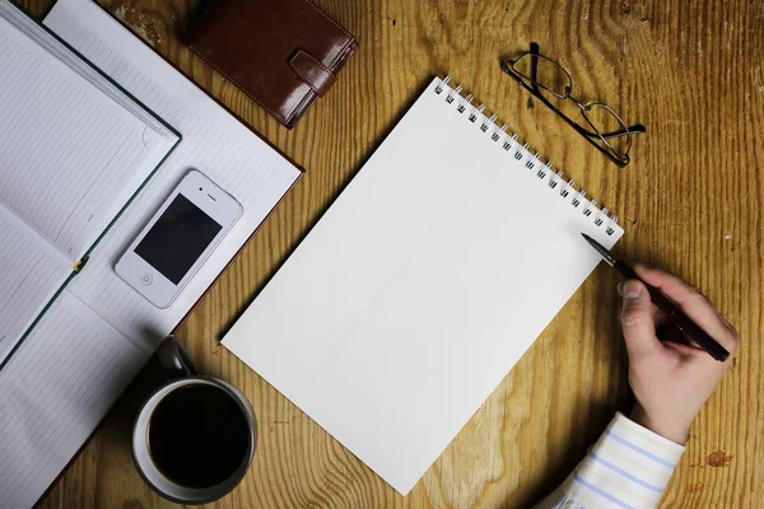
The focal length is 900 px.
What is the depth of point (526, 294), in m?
0.769
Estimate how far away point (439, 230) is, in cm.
76.8
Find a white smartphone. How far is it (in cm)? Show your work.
Location: (178, 239)
Opposite edges: (138, 292), (219, 187)
Apparent span = √((219 − 138)² + (292 − 187)²) = 133 px
Actual span ≈ 11.2 cm
Depth = focal length × actual span / apparent span = 900 × 11.2 / 133 = 75.8 cm
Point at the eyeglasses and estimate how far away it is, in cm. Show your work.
Location: (562, 89)
Opposite edges: (517, 57), (629, 149)
Apparent span = √((629 − 517)² + (149 − 57)²) = 145 px
Actual span ≈ 12.4 cm
Depth = focal length × actual span / apparent span = 900 × 12.4 / 145 = 77.0 cm
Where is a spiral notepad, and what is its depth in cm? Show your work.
Location: (422, 285)
Opposite edges: (315, 419), (529, 152)
Apparent span = √((529 − 315)² + (419 − 152)²) = 342 px
Actual span ≈ 29.4 cm
Depth = focal length × actual span / apparent span = 900 × 29.4 / 342 = 77.4 cm
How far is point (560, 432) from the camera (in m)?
0.787
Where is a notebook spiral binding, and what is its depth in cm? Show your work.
Location: (529, 157)
Opposite edges: (438, 82), (614, 229)
Apparent span = √((614 − 438)² + (229 − 82)²) = 229 px
Actual span ≈ 19.6 cm
Depth = focal length × actual span / apparent span = 900 × 19.6 / 229 = 77.0 cm
